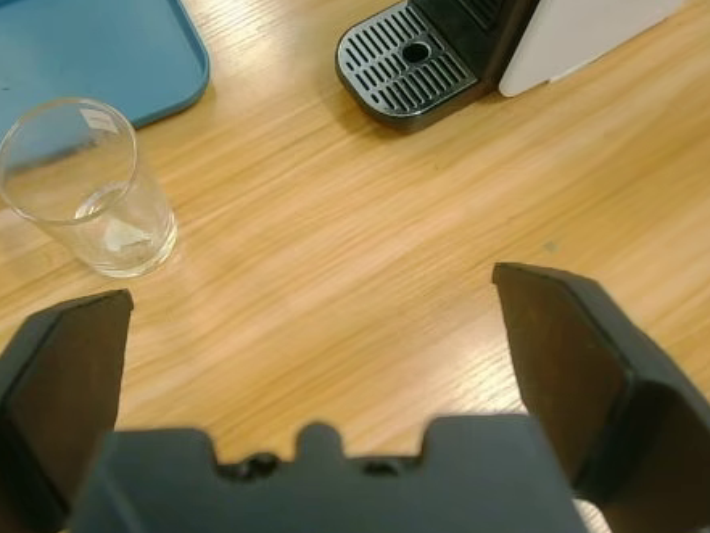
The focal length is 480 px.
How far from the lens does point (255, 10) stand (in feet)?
1.275

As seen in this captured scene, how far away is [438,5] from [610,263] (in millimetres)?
205

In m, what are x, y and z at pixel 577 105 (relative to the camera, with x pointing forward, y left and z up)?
(0.380, -0.159, 0.114)

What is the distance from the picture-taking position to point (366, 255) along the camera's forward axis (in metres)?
0.322

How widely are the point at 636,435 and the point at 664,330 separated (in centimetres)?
28.7

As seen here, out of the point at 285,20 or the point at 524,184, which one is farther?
the point at 285,20

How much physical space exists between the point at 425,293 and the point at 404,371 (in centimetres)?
5.3

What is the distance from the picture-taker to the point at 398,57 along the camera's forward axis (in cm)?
35.2

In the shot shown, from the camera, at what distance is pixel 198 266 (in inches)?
12.09

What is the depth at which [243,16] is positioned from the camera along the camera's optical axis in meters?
0.385

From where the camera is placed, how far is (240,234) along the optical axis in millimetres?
318

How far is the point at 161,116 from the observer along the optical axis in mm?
340

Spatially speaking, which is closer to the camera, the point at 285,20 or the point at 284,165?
the point at 284,165

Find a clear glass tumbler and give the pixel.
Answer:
(89, 206)

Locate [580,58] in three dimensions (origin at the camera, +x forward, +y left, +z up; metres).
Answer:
(0.383, -0.161, 0.147)

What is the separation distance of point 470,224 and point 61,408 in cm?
29.3

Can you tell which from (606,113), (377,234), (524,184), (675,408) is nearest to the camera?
(675,408)

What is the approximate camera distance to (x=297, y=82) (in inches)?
14.45
